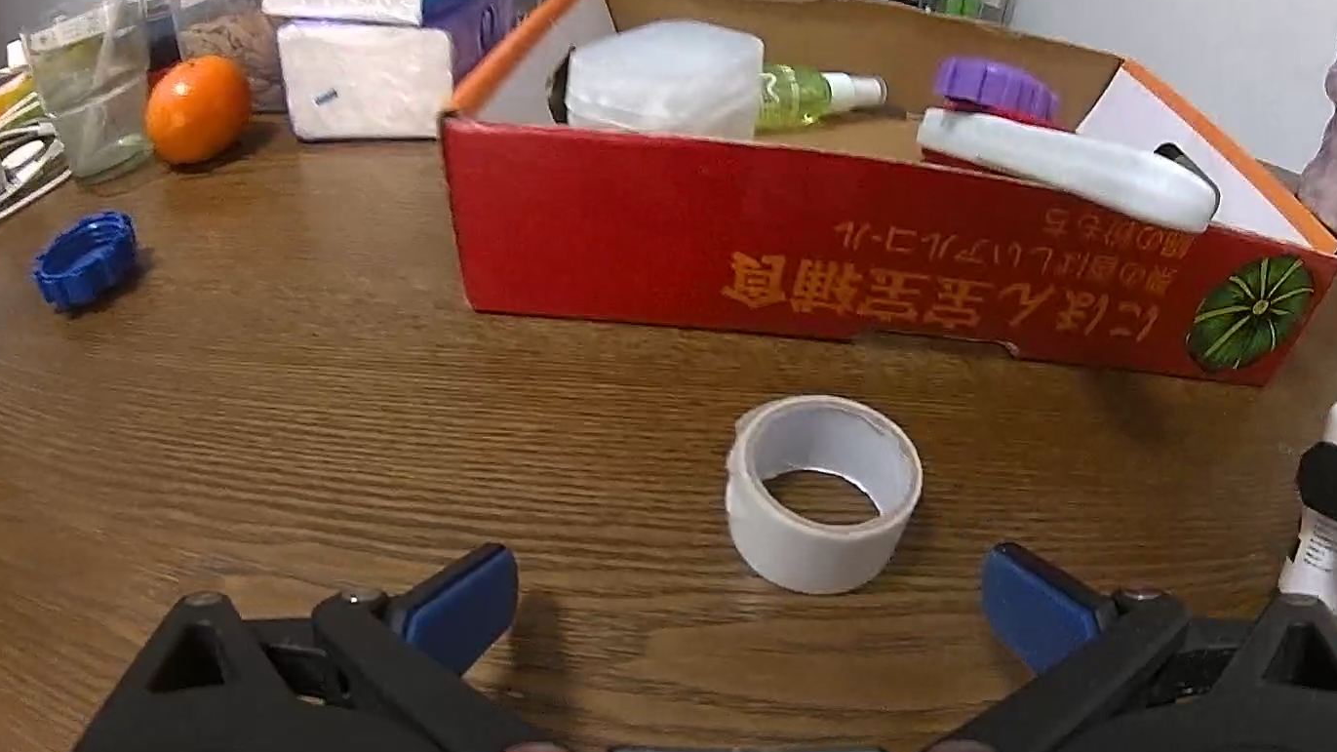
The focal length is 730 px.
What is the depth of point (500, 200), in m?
0.20
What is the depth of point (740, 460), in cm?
16.9
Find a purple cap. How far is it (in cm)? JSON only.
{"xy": [969, 79], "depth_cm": 27.3}
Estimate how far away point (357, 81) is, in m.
0.30
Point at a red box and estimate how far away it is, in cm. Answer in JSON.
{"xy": [829, 229], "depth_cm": 21.2}
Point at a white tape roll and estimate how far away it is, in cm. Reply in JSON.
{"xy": [812, 431], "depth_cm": 18.9}
